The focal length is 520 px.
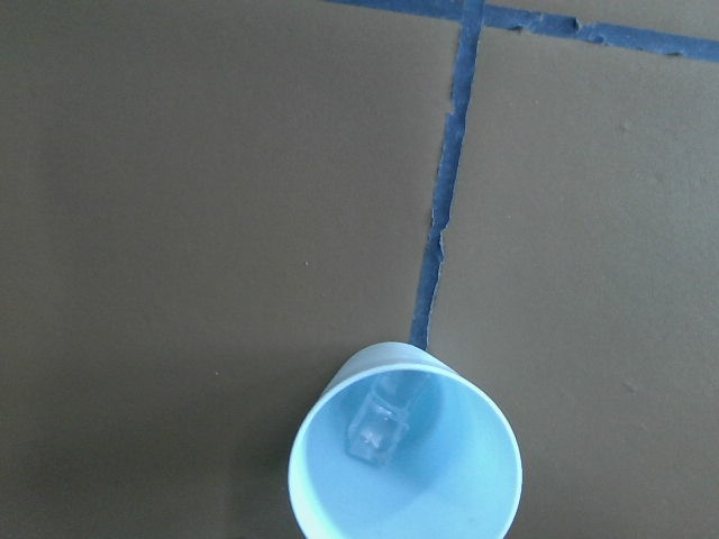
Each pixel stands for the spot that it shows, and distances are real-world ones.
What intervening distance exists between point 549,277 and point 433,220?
0.06 m

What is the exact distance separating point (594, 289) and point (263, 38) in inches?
7.76

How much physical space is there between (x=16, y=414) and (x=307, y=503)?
0.548 feet

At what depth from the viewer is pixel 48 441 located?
255 millimetres

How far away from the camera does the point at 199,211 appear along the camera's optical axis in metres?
0.25

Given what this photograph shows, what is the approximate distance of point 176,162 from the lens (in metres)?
0.24

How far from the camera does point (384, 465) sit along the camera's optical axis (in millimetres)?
239

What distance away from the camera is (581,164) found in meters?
0.25

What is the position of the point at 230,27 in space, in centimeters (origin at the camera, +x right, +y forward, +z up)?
(-6.0, 24.0, 11.1)

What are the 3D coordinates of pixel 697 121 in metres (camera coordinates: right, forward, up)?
(0.159, 0.245, 0.069)

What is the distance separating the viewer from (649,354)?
254mm

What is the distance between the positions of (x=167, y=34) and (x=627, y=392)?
0.28 metres

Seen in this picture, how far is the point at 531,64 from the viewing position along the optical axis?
0.24 metres

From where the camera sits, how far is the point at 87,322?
0.25 metres

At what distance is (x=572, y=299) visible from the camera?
0.25 metres

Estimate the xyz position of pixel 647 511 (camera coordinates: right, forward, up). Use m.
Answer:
(0.144, 0.260, -0.123)

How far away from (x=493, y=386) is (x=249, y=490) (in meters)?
0.13

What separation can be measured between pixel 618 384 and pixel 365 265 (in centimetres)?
13.7
